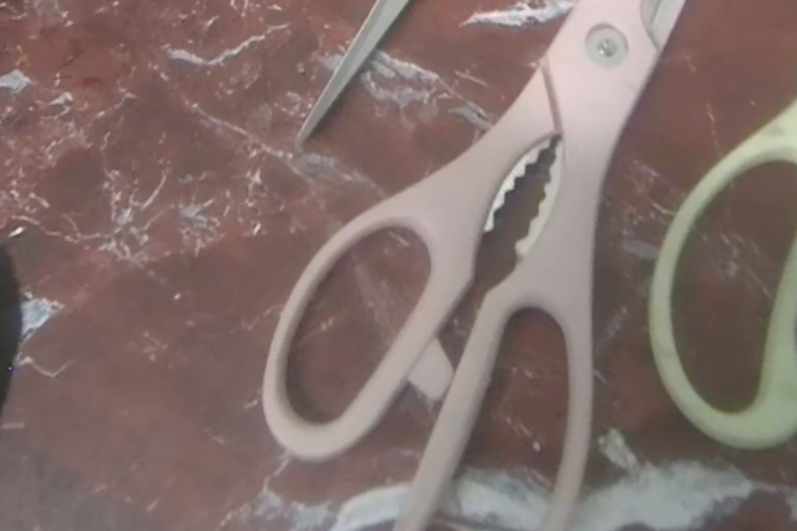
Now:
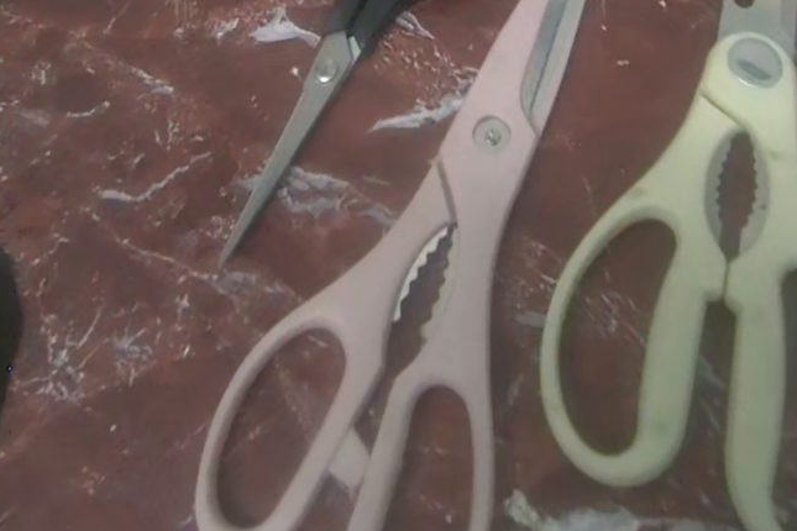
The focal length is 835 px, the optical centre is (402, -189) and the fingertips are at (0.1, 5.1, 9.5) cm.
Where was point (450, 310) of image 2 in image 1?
[551, 228]
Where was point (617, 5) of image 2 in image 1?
out of view
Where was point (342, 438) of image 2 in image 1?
[425, 346]
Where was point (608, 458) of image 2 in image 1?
[722, 413]
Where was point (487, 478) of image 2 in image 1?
[585, 412]
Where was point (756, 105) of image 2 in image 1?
out of view
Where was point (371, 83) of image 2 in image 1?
out of view
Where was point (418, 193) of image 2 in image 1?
[519, 97]
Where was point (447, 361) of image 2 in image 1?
[546, 282]
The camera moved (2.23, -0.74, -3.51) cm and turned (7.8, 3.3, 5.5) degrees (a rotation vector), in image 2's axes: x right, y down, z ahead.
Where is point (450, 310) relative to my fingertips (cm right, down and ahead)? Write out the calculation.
Match in image 1: (551, 228)
Lens distortion: small
Corrected for the turn = (551, 228) rotated by (-7.8, -3.3, -5.5) degrees = (559, 360)
Parallax in x = 559 - 450 = 109 px
Pixels from centre = 559 - 402 = 157 px
Depth = (focal length · move right - pixels from centre · move ahead) / parallax = (835 · 2.23 - 157 · (-3.51)) / 109 = (1862.05 - (-551.07)) / 109 = 2413.12 / 109 = 22.1 cm
Right of the camera ≈ 1.3 cm
Down from the camera ≈ 12.4 cm
From the fingertips = (right, down, depth) - fingertips = (1.3, 12.4, 22.1) - (0.1, 5.1, 9.5) = (1.2, 7.3, 12.6) cm
Would closing now pinch that exact spot? no
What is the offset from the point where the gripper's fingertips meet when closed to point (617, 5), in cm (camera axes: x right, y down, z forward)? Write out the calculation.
Match in image 1: out of view, so can't triangulate
Depth by eye ≈ 28.8 cm
Right of the camera ≈ 7.4 cm
Down from the camera ≈ 6.3 cm
From the fingertips = (right, down, depth) - fingertips = (7.4, 6.3, 28.8) - (0.1, 5.1, 9.5) = (7.3, 1.2, 19.3) cm
Would closing now pinch that exact spot? no
